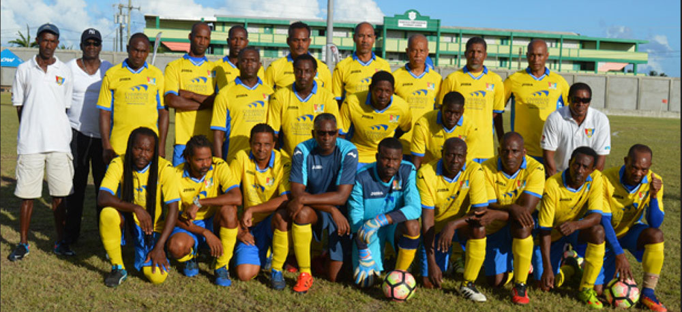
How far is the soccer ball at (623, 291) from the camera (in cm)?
468.8
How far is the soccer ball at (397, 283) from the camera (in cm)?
470.7
